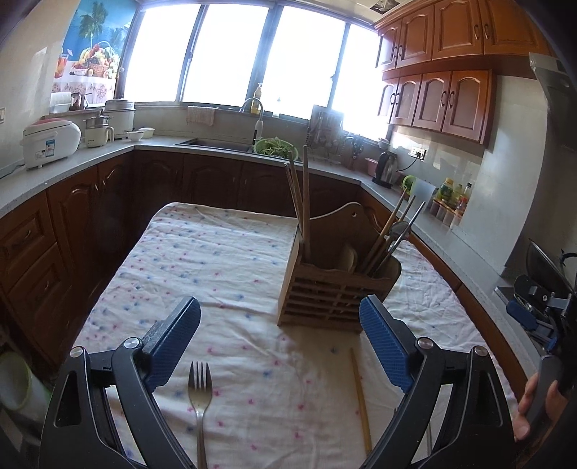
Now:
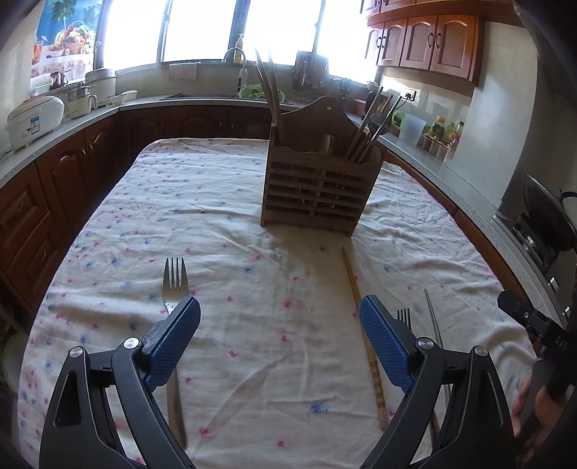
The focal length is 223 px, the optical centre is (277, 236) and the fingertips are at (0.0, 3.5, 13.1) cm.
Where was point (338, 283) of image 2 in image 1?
[345, 384]
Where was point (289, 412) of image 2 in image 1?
out of view
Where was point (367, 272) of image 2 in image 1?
[371, 371]
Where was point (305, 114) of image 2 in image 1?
[330, 221]
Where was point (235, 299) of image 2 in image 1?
[255, 402]
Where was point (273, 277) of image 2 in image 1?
[289, 383]
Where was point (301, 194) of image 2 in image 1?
[319, 304]
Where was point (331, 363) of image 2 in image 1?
[334, 452]
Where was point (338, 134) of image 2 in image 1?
[360, 243]
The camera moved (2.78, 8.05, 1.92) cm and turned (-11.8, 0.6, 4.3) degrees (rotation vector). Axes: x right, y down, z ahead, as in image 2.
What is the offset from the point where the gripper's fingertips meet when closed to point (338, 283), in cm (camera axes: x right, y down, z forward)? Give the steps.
Same point in image 1: (345, 384)
Lens distortion: too large to triangulate
Depth ≈ 25.2 cm
Right of the camera ≈ 7.2 cm
Down from the camera ≈ 5.5 cm
From the fingertips = (right, down, depth) − fingertips = (7.2, 5.5, 25.2) − (0.0, 3.5, 13.1) = (7.2, 2.0, 12.1) cm
Between the fingers? no
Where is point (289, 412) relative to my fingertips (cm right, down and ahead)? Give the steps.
Same point in image 1: out of view, so can't triangulate
Depth ≈ 13.6 cm
Right of the camera ≈ 0.9 cm
Down from the camera ≈ 14.0 cm
From the fingertips = (right, down, depth) − fingertips = (0.9, 14.0, 13.6) − (0.0, 3.5, 13.1) = (0.9, 10.5, 0.5) cm
Between the fingers? no
